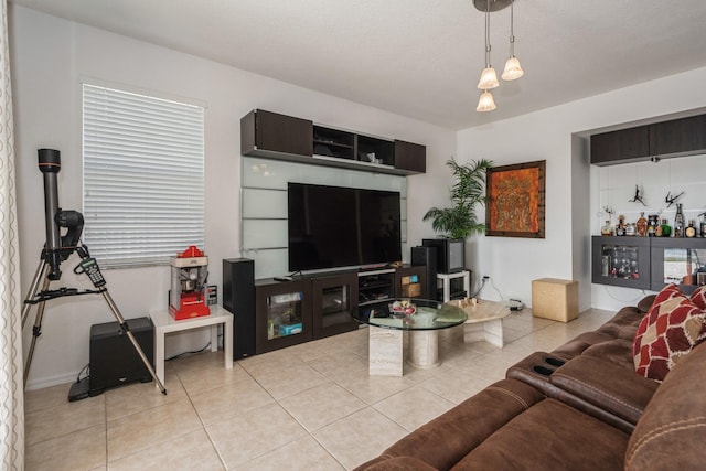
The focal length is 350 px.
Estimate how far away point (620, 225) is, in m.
4.33
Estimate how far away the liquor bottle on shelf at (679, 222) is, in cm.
387.9
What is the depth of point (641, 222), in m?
4.12
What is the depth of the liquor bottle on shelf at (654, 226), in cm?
406.2
